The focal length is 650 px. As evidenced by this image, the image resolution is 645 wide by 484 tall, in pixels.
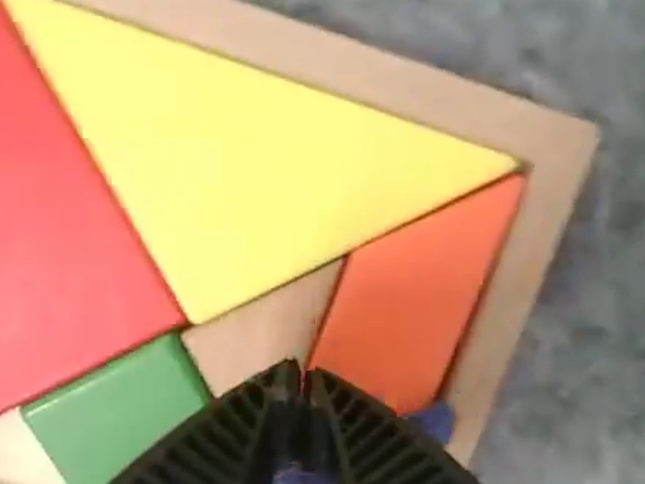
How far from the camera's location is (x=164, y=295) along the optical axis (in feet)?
0.418

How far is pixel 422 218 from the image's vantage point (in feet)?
0.408

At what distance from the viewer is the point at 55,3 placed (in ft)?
0.397

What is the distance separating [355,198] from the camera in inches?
4.89

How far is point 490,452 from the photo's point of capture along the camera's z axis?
140mm

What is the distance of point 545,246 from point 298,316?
0.165 ft

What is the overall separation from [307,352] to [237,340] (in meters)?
0.014

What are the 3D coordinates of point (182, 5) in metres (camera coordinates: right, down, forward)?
(-0.025, -0.042, 0.120)

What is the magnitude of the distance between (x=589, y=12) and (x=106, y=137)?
0.093 metres

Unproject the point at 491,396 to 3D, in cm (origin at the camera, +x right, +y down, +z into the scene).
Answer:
(3.5, 3.2, 13.2)

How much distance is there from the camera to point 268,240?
4.97 inches

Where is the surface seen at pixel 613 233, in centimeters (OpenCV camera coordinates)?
(5.9, -0.2, 13.1)

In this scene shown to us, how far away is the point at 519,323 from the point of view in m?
0.129

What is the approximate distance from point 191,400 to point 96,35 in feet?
0.231

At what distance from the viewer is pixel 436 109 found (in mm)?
122

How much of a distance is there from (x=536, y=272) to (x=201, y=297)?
0.216 ft

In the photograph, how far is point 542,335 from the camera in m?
0.135

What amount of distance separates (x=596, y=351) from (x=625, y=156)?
0.040 meters
